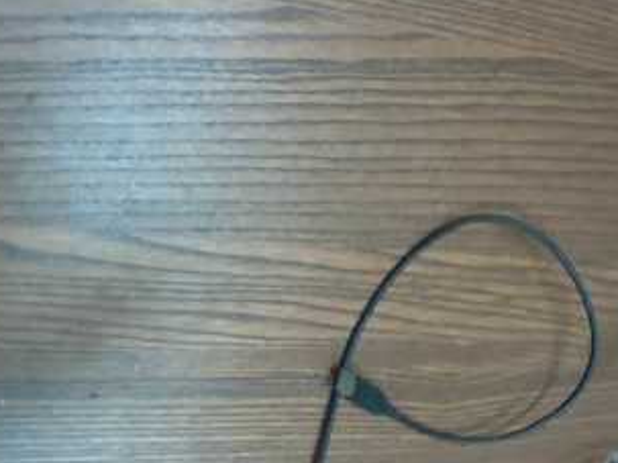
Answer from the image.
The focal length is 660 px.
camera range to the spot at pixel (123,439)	327 millimeters
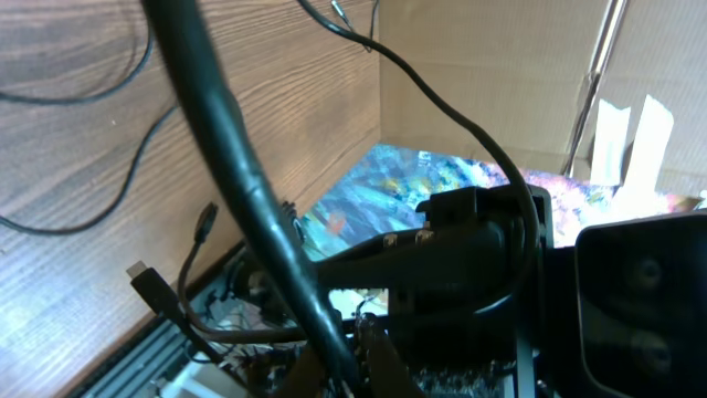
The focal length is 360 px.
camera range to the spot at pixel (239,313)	479 millimeters
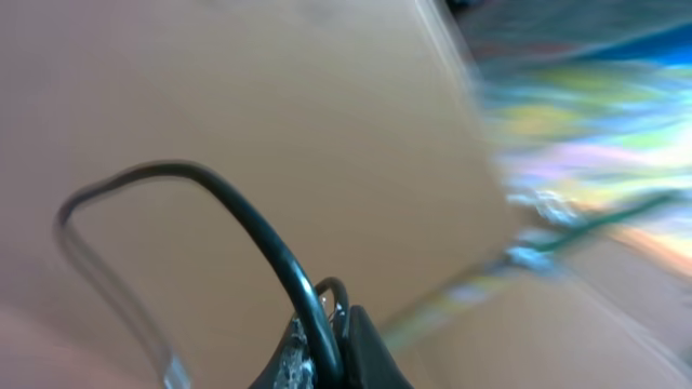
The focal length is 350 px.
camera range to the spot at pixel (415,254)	665 millimeters
